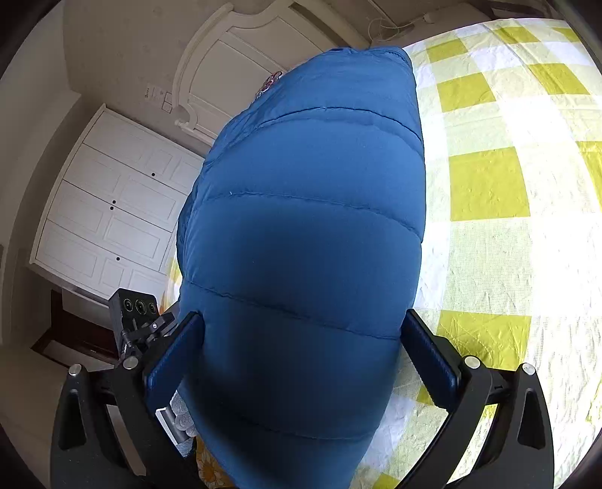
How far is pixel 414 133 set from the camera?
0.394 ft

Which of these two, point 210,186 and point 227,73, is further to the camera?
point 227,73

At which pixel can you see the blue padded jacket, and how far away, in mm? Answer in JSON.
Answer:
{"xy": [301, 241], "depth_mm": 99}

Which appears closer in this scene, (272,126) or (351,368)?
(351,368)

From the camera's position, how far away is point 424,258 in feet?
0.450

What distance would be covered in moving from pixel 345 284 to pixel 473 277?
0.082m

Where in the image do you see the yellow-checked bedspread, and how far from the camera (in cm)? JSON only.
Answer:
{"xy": [489, 184], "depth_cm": 11.2}

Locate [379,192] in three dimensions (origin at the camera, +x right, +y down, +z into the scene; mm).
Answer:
(37, -27, 104)

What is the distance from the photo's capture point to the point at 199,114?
1.455 meters

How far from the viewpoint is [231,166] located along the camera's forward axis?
120 millimetres

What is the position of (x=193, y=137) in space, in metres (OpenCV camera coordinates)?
(-0.983, -0.999, 1.749)

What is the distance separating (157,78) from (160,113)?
1.519 ft

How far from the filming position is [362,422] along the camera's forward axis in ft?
0.288

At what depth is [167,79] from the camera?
1.120 meters

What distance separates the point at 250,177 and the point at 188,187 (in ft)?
7.769

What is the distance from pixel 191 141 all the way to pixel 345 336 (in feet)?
7.856

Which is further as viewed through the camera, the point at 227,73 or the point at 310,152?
the point at 227,73

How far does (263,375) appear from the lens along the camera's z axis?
0.291 ft

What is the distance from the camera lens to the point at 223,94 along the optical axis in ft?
3.988
